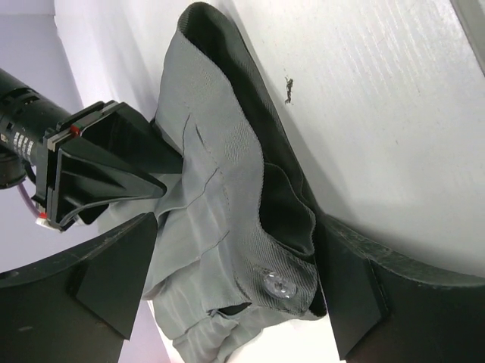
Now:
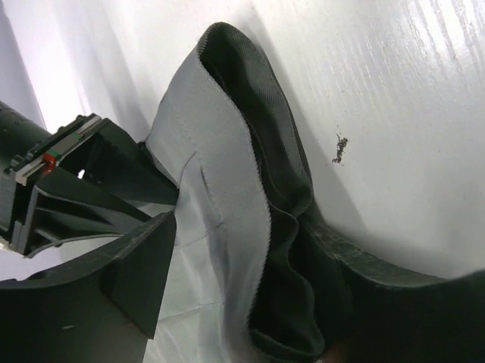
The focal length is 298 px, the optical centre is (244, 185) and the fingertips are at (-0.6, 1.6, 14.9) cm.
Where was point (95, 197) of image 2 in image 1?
[109, 160]
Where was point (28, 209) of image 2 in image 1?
[56, 173]
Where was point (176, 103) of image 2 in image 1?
[170, 75]
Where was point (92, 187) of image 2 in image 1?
[107, 153]
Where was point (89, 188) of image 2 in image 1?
[104, 153]
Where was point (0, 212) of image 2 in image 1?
[39, 182]
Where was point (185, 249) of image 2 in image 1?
[190, 208]
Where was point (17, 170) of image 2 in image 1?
[48, 138]
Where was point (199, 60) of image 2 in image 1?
[183, 34]
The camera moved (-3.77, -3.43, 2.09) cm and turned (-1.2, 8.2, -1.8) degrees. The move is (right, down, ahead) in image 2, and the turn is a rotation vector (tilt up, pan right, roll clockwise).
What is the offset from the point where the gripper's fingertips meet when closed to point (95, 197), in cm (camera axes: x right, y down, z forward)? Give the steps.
Match in image 1: (109, 160)
Lens distortion: small
With the camera's turn undone = (109, 160) rotated by (1.2, -8.2, 1.8) degrees = (54, 146)
Disparity in y = 146 - 197 = -51 px
Pixels from centre = 146 - 185 = -39 px
Depth = (focal length * move down - pixels from centre * move ahead) / disparity = (298 * (-3.43) - (-39) * 2.09) / (-51) = (-1022.14 - (-81.51)) / (-51) = -940.63 / (-51) = 18.4 cm
Right of the camera = (x - centre x) * depth / focal length = (95 - 244) * 18.4 / 298 = -9.2 cm
Down from the camera = (y - centre y) * depth / focal length = (197 - 185) * 18.4 / 298 = 0.7 cm
From the fingertips = (right, down, depth) - fingertips = (-9.2, 0.7, 18.4) - (-0.6, 1.6, 14.9) = (-8.6, -0.9, 3.5) cm
Between the fingers? no
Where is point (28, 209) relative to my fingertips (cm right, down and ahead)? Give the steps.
Match in image 1: (56, 173)
Lens distortion: small
With the camera's turn undone = (56, 173) rotated by (1.2, -8.2, 1.8) degrees = (-10, 158)
Disparity in y = 158 - 209 = -51 px
Pixels from centre = 158 - 185 = -27 px
Depth = (focal length * move down - pixels from centre * move ahead) / disparity = (298 * (-3.43) - (-27) * 2.09) / (-51) = (-1022.14 - (-56.43)) / (-51) = -965.71 / (-51) = 18.9 cm
Right of the camera ≈ -13.9 cm
Down from the camera ≈ 1.6 cm
From the fingertips = (right, down, depth) - fingertips = (-13.9, 1.6, 18.9) - (-0.6, 1.6, 14.9) = (-13.3, 0.0, 4.0) cm
Between the fingers? no
